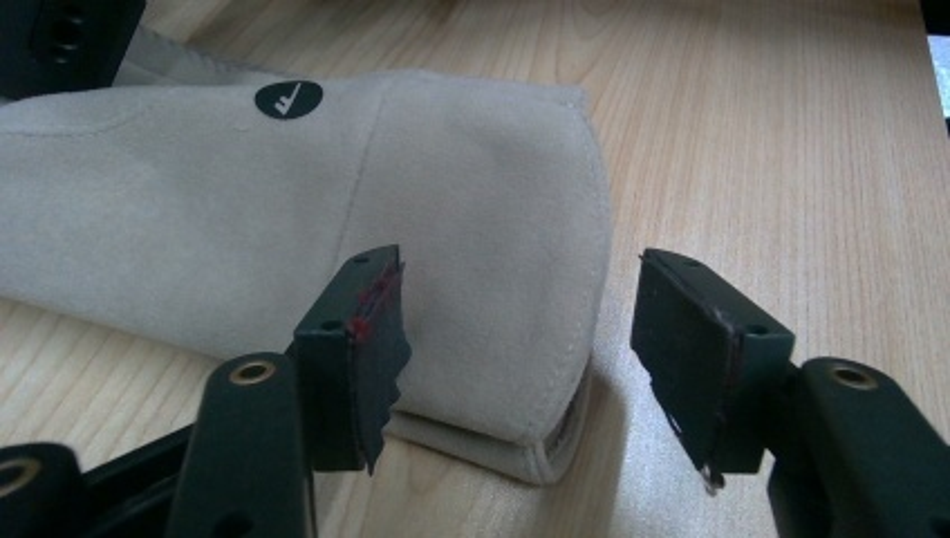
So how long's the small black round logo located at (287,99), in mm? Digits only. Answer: 14
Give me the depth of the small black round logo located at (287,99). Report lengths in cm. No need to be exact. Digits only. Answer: 10
